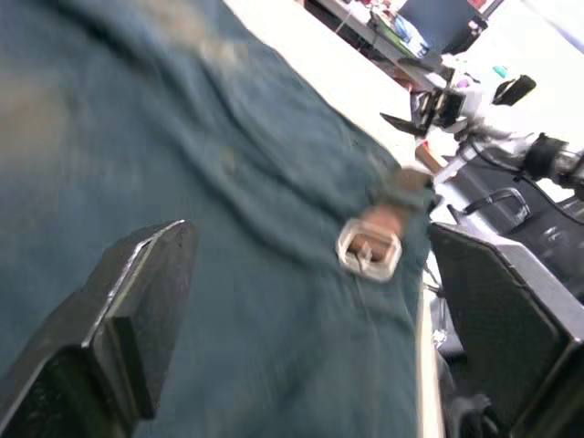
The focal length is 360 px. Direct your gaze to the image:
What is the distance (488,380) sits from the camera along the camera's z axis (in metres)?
0.076

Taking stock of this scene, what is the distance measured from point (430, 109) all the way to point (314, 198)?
0.827 feet

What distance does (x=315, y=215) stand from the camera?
1.160 feet

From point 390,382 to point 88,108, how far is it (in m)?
0.309

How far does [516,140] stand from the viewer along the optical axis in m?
0.511

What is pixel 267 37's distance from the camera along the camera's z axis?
662 millimetres

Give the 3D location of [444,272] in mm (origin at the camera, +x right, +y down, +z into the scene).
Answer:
(42, 15, 98)

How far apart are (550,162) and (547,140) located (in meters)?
0.032

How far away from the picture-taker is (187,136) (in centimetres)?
31.8

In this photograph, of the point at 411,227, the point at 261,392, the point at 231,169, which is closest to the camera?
the point at 261,392

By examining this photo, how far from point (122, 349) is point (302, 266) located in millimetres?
237

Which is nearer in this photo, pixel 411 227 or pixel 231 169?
pixel 231 169

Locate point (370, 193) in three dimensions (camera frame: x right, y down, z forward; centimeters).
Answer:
(9.8, -3.0, 44.9)

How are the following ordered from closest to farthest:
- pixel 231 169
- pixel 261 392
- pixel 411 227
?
pixel 261 392 < pixel 231 169 < pixel 411 227

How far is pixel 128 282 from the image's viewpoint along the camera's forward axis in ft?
0.212

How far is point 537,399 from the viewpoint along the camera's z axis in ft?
0.207

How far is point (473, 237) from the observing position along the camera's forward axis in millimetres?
83

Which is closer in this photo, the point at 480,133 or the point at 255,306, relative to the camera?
the point at 255,306

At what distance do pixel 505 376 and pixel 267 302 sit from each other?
0.198 meters

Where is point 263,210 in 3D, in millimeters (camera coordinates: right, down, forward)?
(-25, -6, 311)

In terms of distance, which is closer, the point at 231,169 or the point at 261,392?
the point at 261,392

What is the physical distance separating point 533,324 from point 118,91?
0.329m

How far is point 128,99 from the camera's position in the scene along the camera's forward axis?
0.991ft
